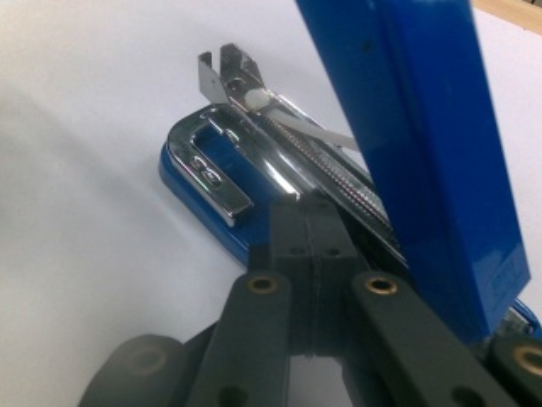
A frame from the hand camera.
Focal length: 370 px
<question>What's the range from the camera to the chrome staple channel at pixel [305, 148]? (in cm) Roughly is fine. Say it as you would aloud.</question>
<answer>eleven centimetres</answer>
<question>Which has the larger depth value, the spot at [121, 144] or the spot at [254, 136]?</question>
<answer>the spot at [121, 144]</answer>
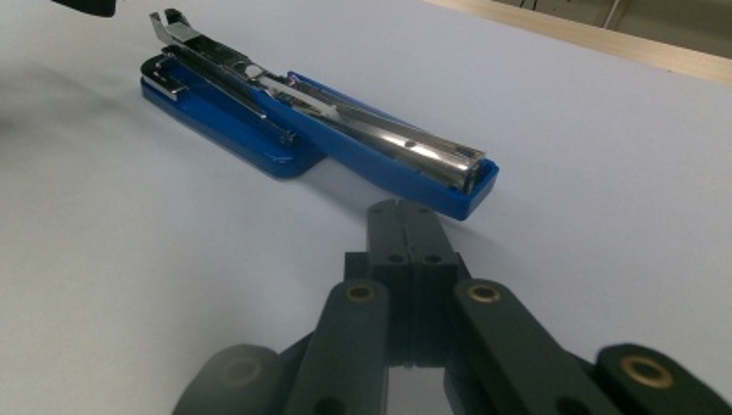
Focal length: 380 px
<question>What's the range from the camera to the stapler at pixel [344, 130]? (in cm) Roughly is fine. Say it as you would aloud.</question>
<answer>sixteen centimetres</answer>
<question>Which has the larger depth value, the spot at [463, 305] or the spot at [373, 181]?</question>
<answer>the spot at [373, 181]</answer>
